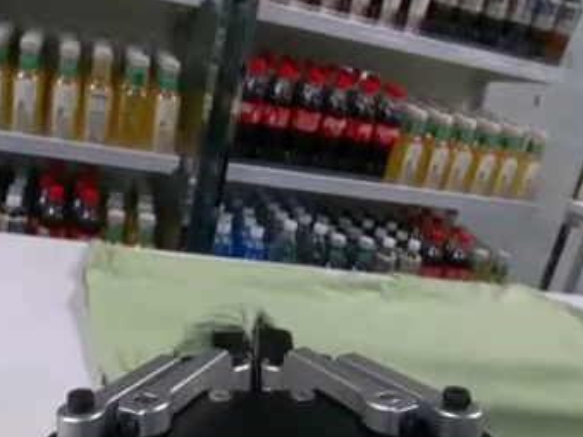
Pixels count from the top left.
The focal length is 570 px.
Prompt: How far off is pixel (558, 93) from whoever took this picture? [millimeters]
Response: 1614

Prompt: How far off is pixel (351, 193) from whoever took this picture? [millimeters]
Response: 1385

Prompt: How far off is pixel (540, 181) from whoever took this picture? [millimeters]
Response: 1616

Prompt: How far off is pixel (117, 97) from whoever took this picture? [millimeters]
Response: 1185

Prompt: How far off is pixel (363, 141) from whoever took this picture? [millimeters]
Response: 1406

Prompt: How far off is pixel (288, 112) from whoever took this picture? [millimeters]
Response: 1320

